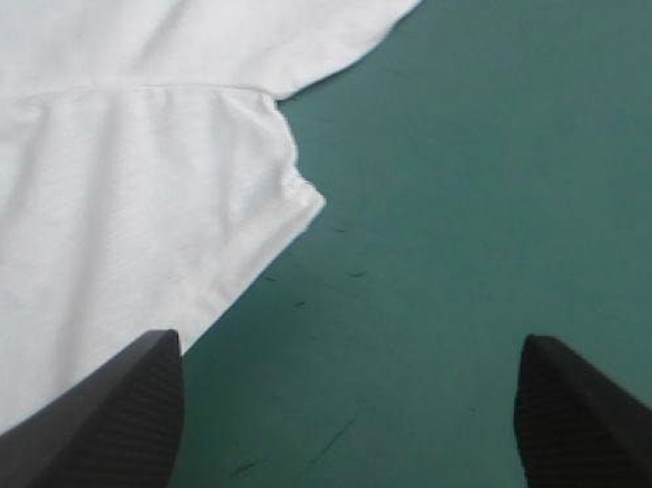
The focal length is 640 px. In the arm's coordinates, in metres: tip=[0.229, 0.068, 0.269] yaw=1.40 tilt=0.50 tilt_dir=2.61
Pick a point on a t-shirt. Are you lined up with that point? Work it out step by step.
T-shirt: at (117, 186)
Going straight down, the gripper lands at: (268, 313)
Error right in the image ≈ -0.071 m
Error up in the image ≈ 0.057 m
Image right, in the arm's axes = (cos(yaw), sin(yaw)) = (cos(1.40), sin(1.40)) = (0.170, 0.985)
Image up, in the arm's axes = (-sin(yaw), cos(yaw)) = (-0.985, 0.170)
Move = error right × image right + error up × image up = -0.071 × (0.170, 0.985) + 0.057 × (-0.985, 0.170) = (-0.068, -0.060) m
Goal = tip + move = (0.229, 0.068) + (-0.068, -0.060) = (0.161, 0.008) m
Distance to move = √((-0.068)² + (-0.060)²) = 0.091 m
Lined up (within 0.02 m)? 0.091 ≥ 0.02, so no
